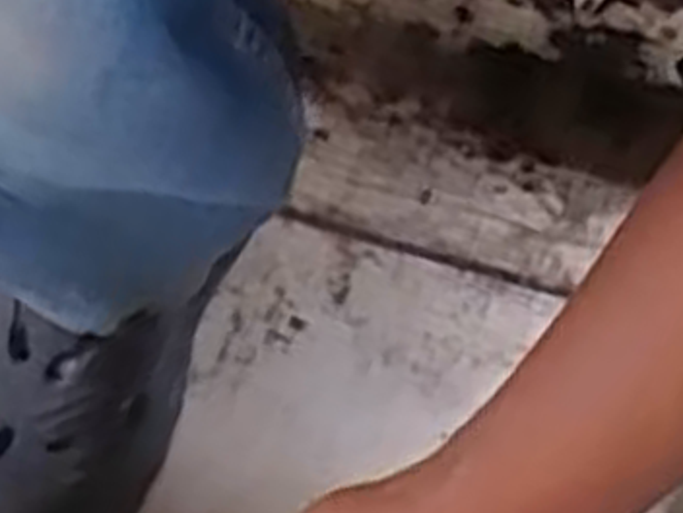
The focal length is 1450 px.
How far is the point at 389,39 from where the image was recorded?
2.429 feet

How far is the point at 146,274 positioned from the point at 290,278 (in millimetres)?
193

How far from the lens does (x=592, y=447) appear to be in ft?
1.212

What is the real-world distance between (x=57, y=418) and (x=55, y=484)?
26mm

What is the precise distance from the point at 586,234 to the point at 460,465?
13.06 inches

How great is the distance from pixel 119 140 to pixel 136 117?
0.015 metres

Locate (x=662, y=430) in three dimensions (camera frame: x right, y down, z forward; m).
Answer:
(0.075, 0.041, 0.363)

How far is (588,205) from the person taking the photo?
0.715 metres

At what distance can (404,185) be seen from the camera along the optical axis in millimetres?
707

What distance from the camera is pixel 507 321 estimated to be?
67.5 cm

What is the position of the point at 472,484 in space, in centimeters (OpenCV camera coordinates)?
(3.3, 5.9, 38.5)

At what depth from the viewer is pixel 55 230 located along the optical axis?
46.7 centimetres

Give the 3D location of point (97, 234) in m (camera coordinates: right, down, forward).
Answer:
(-0.079, -0.007, 0.467)

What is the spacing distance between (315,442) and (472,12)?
10.10 inches

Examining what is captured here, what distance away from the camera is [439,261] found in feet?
2.258

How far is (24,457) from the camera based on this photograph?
0.545m

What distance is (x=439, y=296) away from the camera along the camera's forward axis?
2.223ft
